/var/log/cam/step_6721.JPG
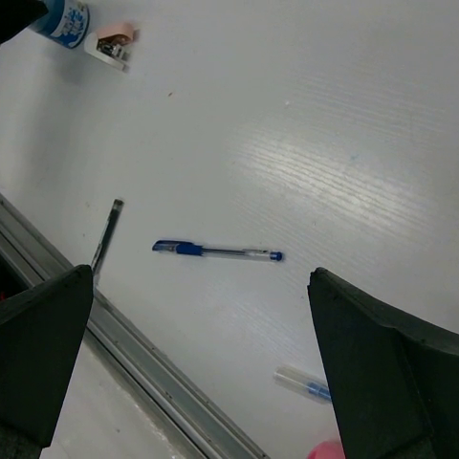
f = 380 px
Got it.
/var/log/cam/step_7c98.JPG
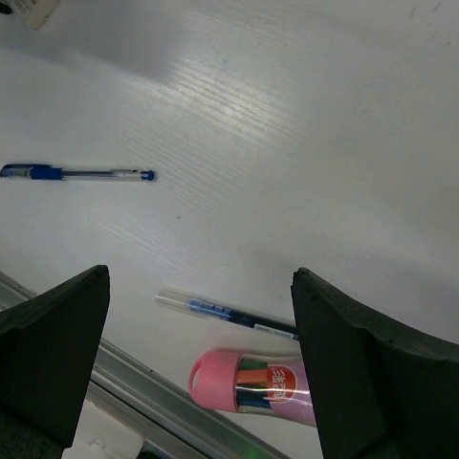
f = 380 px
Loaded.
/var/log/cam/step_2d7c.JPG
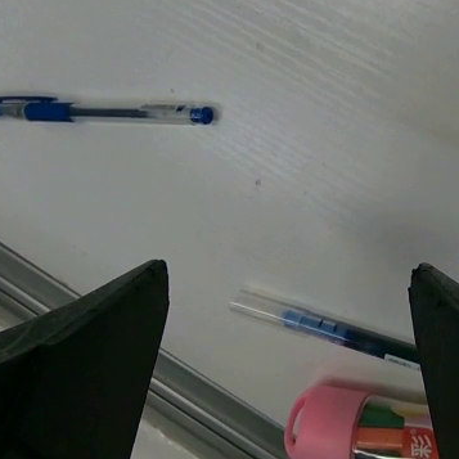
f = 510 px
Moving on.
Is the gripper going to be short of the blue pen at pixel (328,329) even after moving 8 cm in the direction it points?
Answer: no
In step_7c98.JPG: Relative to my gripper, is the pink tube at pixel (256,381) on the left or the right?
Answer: right
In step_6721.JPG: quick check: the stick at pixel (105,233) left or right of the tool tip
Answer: left
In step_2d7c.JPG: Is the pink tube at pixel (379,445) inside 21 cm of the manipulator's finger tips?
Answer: yes
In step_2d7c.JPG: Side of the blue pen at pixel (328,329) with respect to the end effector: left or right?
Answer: right
